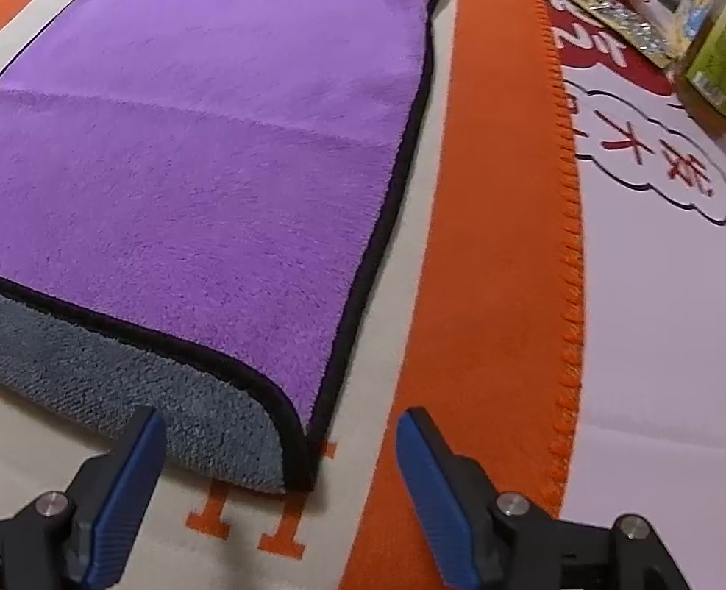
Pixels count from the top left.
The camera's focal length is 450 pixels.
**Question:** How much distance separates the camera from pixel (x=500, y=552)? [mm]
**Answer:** 70 millimetres.

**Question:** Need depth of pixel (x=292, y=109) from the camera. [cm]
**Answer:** 21.1 centimetres.

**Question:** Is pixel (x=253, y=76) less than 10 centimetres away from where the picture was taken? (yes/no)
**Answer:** No.

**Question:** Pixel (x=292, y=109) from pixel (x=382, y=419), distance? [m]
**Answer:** 0.153 metres.

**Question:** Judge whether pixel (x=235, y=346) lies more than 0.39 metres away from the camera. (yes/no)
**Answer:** No.

